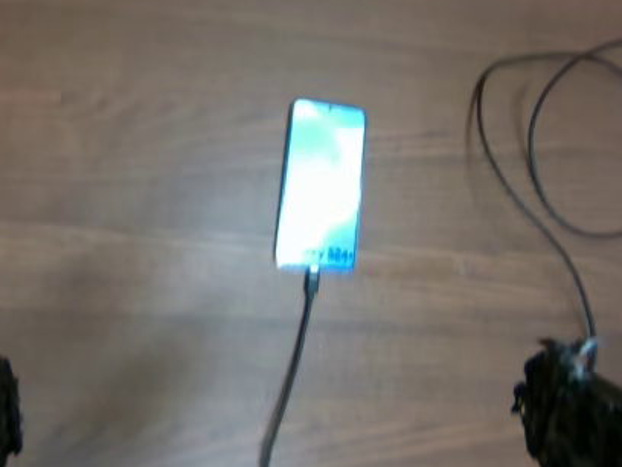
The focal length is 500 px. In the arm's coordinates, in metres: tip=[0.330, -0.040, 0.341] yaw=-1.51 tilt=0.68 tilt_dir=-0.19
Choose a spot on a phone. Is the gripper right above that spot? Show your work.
Phone: pixel (319, 217)
Spot straight below the gripper: (178, 324)
Error right in the image ≈ 0.125 m
Error up in the image ≈ 0.097 m
Image right, in the arm's axes = (cos(yaw), sin(yaw)) = (cos(-1.51), sin(-1.51)) = (0.061, -0.998)
Image up, in the arm's axes = (-sin(yaw), cos(yaw)) = (0.998, 0.061)
Move = error right · image right + error up · image up = 0.125 · (0.061, -0.998) + 0.097 · (0.998, 0.061) = (0.104, -0.119) m
Goal = tip + move = (0.330, -0.040) + (0.104, -0.119) = (0.434, -0.159) m
Length of the move = √(0.104² + (-0.119)²) = 0.158 m
Lined up (within 0.02 m)? 0.158 ≥ 0.02, so no
